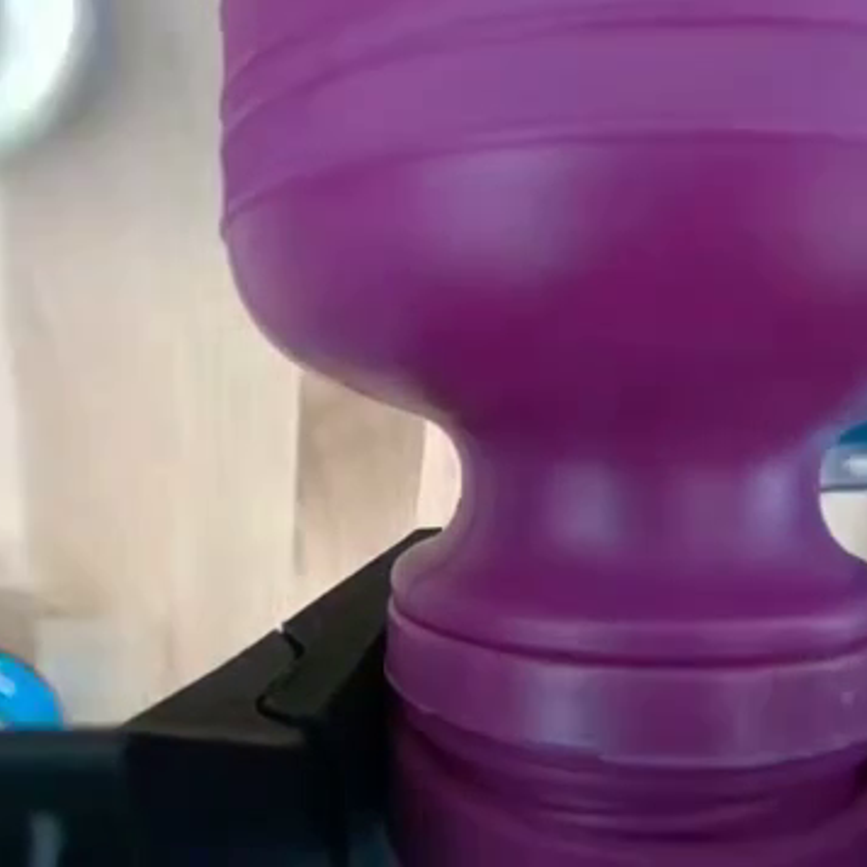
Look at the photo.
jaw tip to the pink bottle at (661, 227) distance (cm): 6
